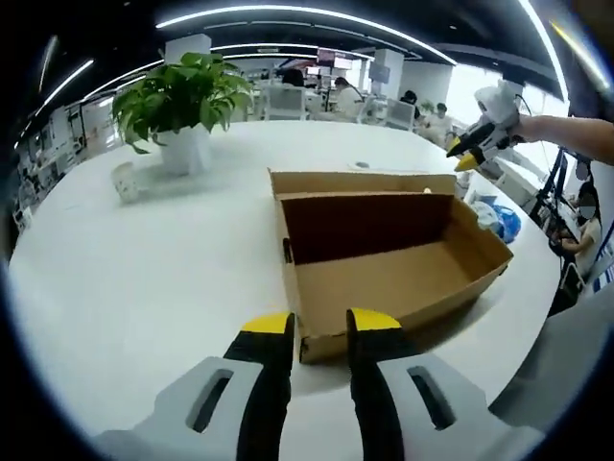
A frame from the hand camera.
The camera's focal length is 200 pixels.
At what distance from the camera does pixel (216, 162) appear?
49.0 cm or so.
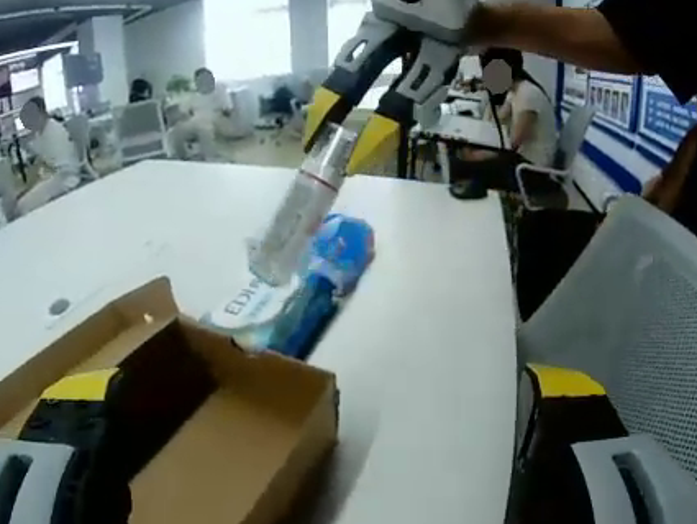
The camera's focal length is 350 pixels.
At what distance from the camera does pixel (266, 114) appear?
444.1 cm or so.
